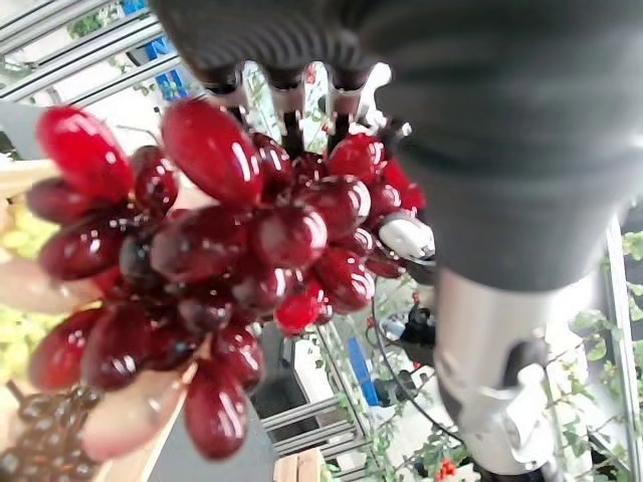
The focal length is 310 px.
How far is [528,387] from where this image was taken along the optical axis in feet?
0.338

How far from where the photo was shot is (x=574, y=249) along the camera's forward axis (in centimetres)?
7.0

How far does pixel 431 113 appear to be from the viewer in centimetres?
6.4

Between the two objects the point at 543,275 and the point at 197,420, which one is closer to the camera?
the point at 543,275

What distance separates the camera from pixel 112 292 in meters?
0.133

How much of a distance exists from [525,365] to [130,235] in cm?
14.9

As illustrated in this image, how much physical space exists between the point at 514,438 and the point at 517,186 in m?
0.286

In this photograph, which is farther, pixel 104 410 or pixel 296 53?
pixel 104 410

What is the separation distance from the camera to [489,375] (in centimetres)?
10.2

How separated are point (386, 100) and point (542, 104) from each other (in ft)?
0.106

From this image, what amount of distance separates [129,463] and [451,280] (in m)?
0.540

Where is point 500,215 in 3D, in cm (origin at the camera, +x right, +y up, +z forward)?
(3.7, 0.9, 6.7)

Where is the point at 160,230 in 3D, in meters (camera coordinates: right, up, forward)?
(-0.062, 0.010, 0.117)

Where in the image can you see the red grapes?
(231, 252)

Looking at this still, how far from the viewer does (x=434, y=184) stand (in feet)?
0.235

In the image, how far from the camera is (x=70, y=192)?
4.89 inches

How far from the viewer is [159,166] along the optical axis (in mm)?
134
